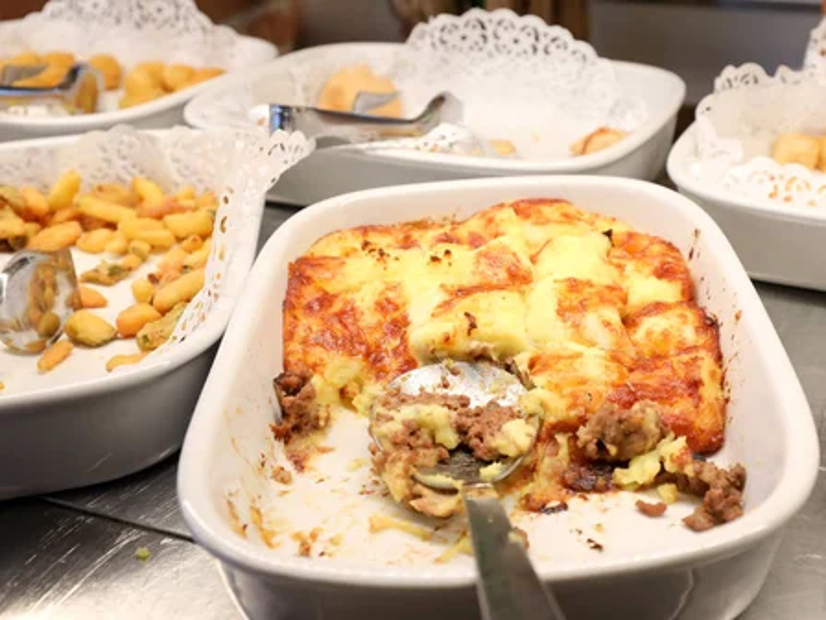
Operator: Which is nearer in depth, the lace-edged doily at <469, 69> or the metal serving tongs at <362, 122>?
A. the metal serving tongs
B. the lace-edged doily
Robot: A
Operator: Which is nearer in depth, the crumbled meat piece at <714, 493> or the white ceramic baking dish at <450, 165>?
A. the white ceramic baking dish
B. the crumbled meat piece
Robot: B
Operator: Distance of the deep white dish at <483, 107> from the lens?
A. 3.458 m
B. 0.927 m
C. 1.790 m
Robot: B
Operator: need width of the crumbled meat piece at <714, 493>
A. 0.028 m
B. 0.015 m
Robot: A
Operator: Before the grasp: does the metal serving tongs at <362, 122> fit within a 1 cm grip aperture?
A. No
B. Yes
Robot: A
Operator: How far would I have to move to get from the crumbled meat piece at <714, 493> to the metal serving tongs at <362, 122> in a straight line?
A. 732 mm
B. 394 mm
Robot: B
